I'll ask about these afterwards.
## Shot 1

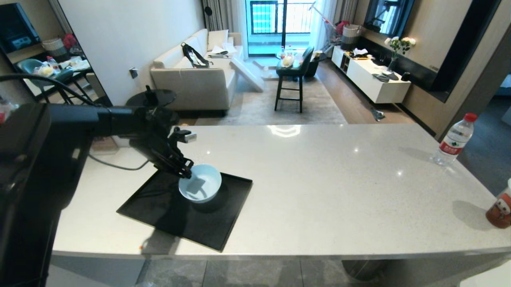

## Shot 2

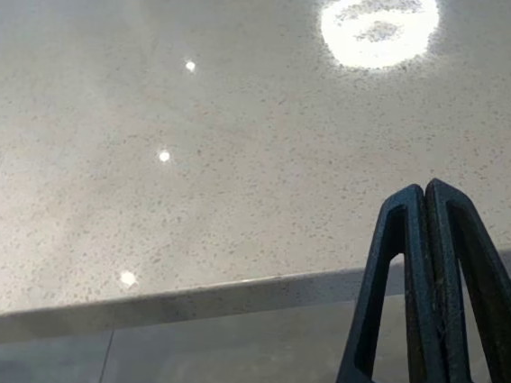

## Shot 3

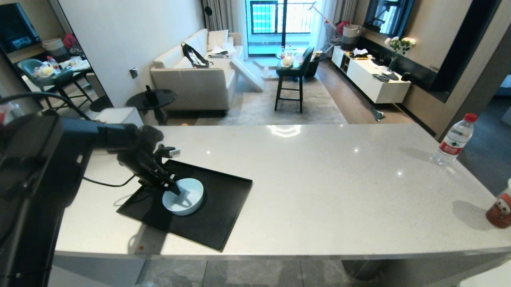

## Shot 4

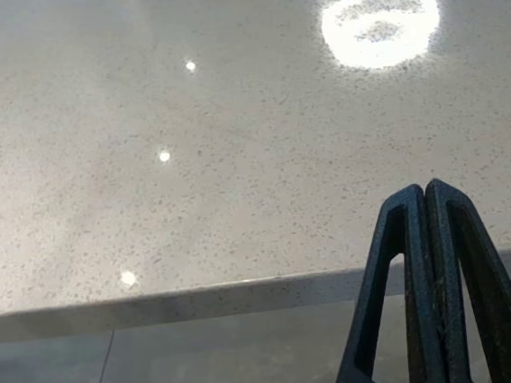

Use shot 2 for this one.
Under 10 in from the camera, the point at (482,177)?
no
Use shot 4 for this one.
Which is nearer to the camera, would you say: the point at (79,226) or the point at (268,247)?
the point at (268,247)
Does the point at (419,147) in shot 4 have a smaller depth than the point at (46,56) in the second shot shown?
yes
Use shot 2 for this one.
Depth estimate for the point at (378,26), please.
roughly 23.0 in
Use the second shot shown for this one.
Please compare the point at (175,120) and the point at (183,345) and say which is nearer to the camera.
the point at (175,120)
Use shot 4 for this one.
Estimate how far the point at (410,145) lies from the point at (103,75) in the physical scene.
roughly 13.4 in
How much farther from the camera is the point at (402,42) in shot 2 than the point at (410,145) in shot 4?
4.0 in
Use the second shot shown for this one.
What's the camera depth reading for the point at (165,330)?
roughly 54.7 in
